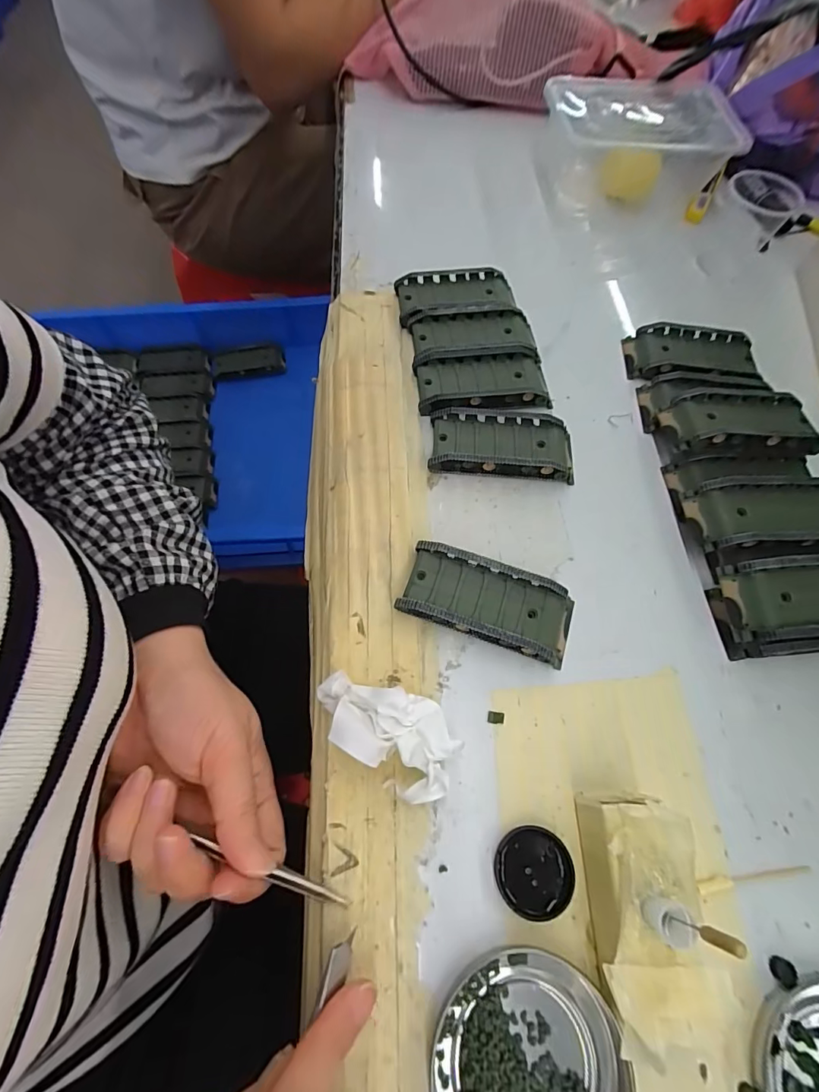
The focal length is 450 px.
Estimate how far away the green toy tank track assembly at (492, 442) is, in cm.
30.5
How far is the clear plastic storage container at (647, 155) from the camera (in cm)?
44.1
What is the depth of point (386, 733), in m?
0.203
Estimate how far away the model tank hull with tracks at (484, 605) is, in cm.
25.8
